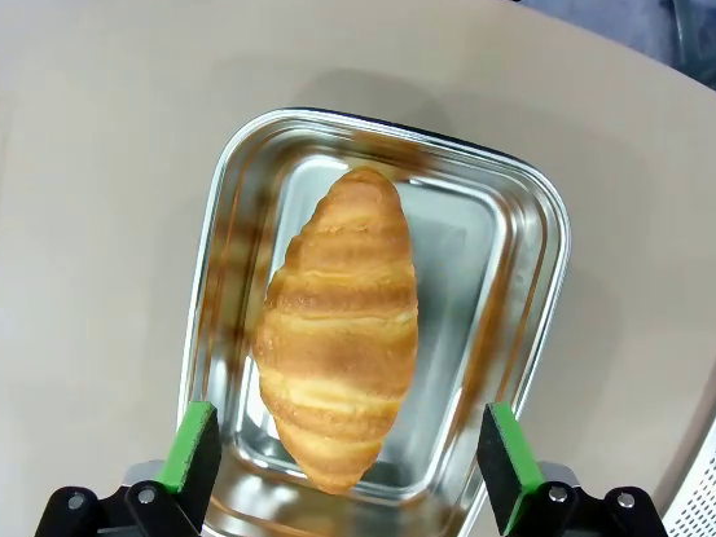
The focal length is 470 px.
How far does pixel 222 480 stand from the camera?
0.21 m

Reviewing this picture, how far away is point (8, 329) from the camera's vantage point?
23.9 cm

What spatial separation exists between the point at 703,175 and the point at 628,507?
19.0 centimetres

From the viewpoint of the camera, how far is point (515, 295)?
0.596 feet

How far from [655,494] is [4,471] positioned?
463 mm

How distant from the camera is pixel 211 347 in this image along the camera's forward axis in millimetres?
187

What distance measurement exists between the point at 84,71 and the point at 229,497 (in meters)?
0.23

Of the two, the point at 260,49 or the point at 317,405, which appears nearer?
the point at 317,405

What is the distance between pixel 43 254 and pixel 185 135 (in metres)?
0.11

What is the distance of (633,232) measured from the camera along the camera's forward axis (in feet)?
0.65

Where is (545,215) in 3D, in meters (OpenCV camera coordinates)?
(0.066, -0.019, 0.157)

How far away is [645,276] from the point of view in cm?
20.3

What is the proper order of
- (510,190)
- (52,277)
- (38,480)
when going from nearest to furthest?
(510,190)
(52,277)
(38,480)

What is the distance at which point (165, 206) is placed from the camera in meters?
0.21

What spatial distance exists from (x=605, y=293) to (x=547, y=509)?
0.15 meters

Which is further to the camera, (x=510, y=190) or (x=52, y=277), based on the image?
(x=52, y=277)

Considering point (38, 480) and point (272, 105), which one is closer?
point (272, 105)

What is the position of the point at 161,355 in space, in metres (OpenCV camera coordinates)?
(-0.104, 0.046, 0.231)

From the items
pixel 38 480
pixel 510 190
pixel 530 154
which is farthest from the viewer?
pixel 38 480

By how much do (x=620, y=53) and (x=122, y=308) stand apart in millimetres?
284

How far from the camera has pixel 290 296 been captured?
0.587 ft

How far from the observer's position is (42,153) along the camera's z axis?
216 mm

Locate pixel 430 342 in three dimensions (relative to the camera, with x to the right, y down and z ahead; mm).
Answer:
(34, 34, 215)
